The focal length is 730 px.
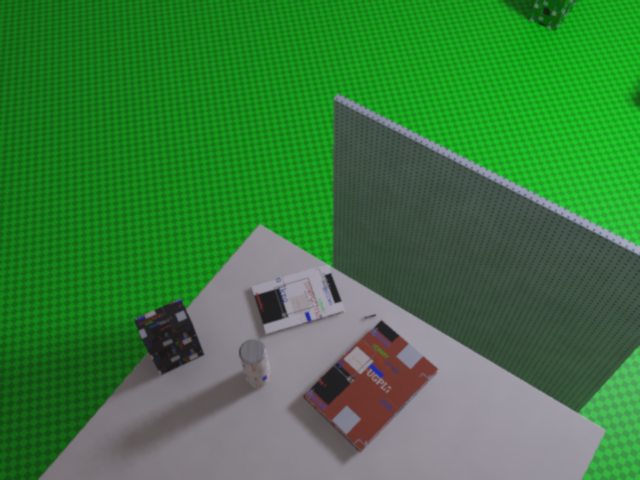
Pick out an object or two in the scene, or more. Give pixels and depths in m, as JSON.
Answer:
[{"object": "can", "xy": [255, 363], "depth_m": 1.403}]

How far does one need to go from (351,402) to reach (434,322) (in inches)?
35.21

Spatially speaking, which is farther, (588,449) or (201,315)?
(201,315)

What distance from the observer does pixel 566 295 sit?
178.3cm

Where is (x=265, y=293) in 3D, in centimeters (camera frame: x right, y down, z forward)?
(-12.0, 11.8, 161.7)

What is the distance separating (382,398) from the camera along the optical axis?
1.477 m

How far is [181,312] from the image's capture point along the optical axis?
1.422m

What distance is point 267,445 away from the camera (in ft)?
4.763

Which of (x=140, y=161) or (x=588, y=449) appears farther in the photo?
(x=140, y=161)

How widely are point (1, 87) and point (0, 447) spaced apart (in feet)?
5.142

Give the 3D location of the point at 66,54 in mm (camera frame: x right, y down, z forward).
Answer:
(-1111, -813, 3208)

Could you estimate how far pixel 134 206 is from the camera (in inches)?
109.62

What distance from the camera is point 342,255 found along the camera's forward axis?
7.714 feet

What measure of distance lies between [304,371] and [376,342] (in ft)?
0.534

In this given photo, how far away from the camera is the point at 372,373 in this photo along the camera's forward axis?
1.505 meters

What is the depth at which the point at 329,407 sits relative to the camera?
4.818 ft

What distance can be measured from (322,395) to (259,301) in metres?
0.259

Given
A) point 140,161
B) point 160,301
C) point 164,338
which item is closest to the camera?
point 164,338
